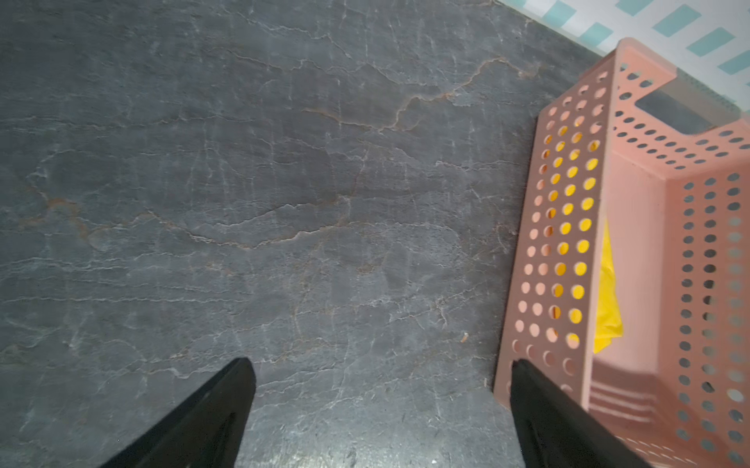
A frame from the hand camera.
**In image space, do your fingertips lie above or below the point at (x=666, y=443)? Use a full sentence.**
In the picture, the fingertips are above the point at (x=666, y=443).

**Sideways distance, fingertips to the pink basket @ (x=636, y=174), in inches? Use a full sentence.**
Centering the tool tip on the pink basket @ (x=636, y=174) calls for a sideways translation of 12.0in right.

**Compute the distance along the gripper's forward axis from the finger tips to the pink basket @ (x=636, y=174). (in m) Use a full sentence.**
The approach depth from the fingertips to the pink basket @ (x=636, y=174) is about 0.233m.

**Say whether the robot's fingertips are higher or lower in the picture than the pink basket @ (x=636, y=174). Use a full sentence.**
In the picture, the robot's fingertips appear lower than the pink basket @ (x=636, y=174).

